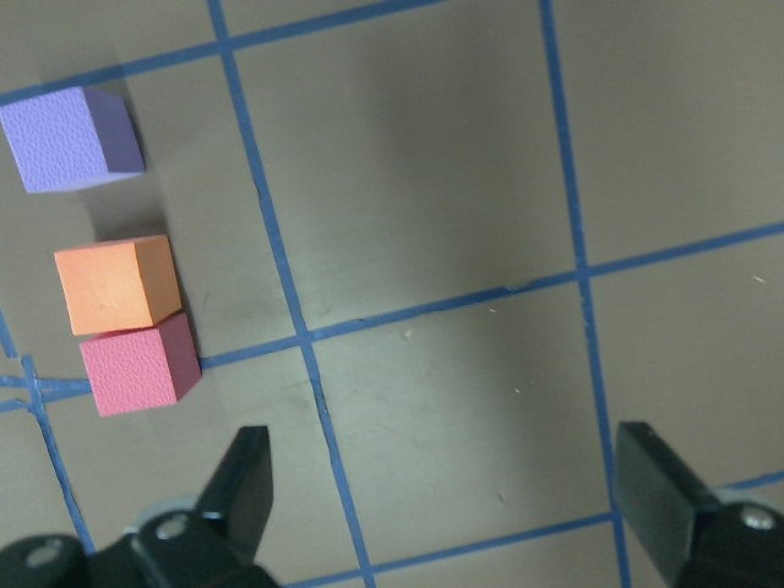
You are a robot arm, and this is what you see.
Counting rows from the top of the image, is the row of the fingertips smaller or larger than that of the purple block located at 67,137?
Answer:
The row number is larger for the fingertips.
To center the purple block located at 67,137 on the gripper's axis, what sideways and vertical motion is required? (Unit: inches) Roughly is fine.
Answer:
Move the gripper 9 in to the left and 4 in up.
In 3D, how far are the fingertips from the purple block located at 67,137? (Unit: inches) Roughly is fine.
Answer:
Roughly 14 in.
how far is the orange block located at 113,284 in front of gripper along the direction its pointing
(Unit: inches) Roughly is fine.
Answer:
Estimated 10 in.
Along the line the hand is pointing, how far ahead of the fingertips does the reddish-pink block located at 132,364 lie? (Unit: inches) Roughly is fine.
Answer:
10 in from the fingertips.
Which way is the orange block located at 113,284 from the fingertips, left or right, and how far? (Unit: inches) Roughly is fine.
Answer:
Looks like 9 in to the left.
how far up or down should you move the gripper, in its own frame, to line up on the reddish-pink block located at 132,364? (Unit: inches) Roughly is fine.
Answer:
Move the gripper 3 in down.
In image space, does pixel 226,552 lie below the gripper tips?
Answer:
Yes.
